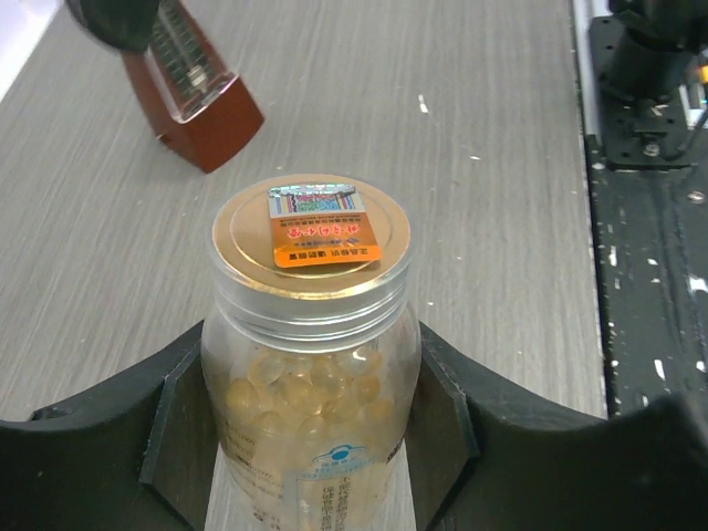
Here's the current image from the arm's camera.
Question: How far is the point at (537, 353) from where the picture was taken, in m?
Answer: About 0.377 m from the camera.

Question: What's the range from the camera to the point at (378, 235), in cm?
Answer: Around 8.7 cm.

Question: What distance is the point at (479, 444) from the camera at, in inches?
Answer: It's 2.9 in away.

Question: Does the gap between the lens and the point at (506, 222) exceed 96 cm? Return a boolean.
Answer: false

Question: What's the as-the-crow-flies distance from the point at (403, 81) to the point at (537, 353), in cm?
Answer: I get 32.3 cm.

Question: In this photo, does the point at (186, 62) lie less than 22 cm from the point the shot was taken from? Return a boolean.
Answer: false

